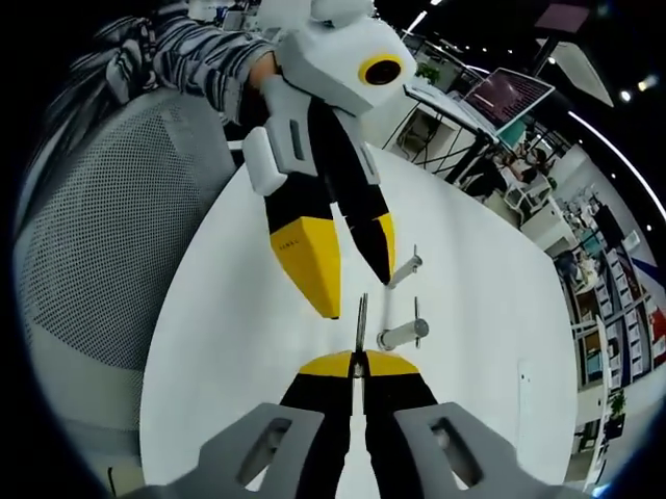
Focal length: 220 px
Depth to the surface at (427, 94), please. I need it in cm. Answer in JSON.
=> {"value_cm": 40.7}
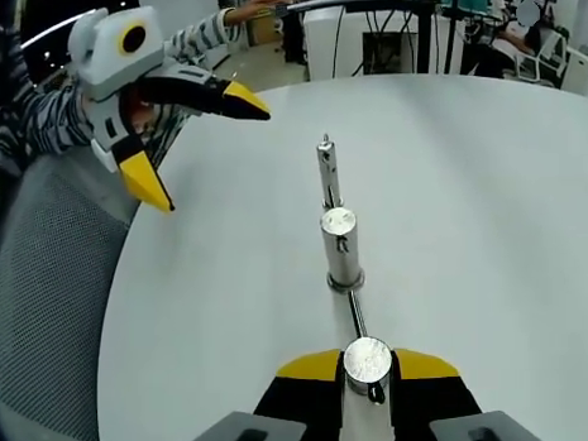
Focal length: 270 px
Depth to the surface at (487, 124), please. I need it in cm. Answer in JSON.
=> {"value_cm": 29.7}
